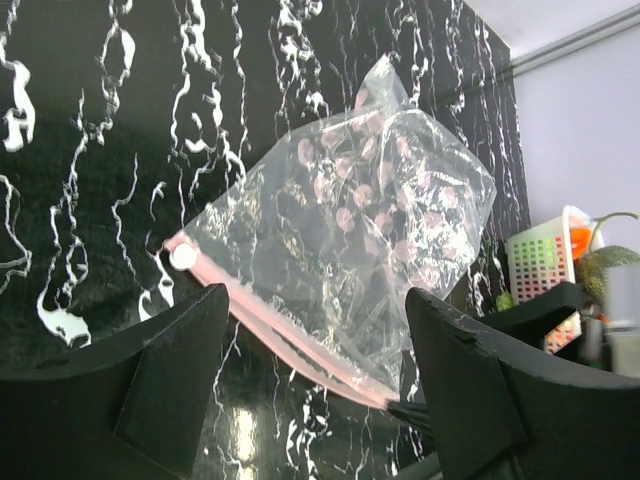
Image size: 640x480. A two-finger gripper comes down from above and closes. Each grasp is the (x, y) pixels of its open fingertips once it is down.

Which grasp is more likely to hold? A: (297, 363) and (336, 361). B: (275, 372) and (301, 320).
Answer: B

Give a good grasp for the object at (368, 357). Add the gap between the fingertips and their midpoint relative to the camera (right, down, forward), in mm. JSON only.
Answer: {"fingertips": [[292, 386], [310, 326]], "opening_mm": 52, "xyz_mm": [-17, 95, 331]}

